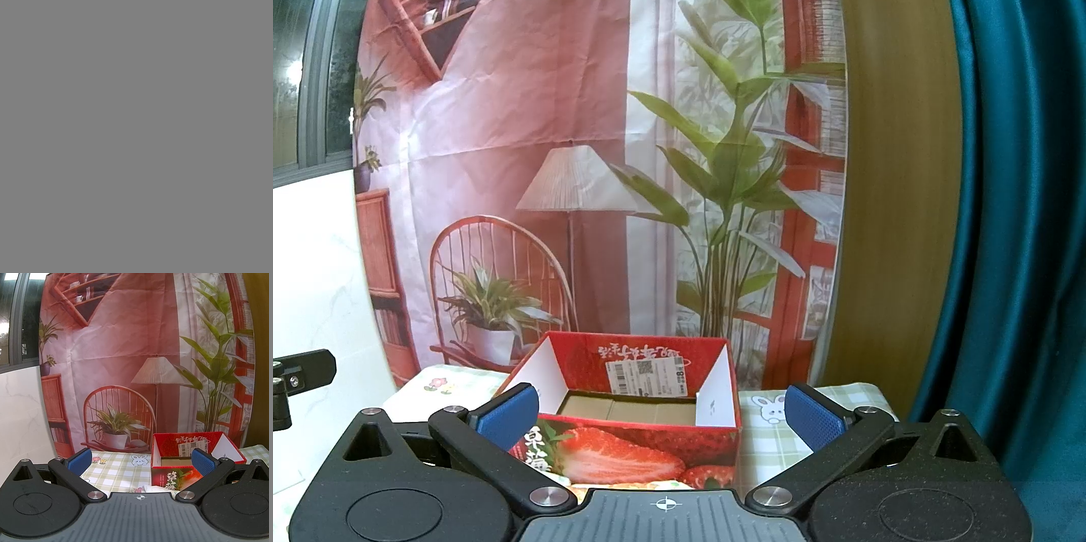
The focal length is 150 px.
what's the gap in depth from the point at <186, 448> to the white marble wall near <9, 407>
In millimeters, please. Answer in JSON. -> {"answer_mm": 198}
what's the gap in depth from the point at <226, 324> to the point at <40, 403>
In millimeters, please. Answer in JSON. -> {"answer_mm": 465}
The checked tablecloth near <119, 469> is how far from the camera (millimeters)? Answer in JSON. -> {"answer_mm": 606}
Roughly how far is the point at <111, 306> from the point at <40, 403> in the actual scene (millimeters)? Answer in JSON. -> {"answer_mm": 835}
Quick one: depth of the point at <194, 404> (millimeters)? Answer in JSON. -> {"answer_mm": 706}
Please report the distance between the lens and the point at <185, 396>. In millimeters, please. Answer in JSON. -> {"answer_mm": 698}
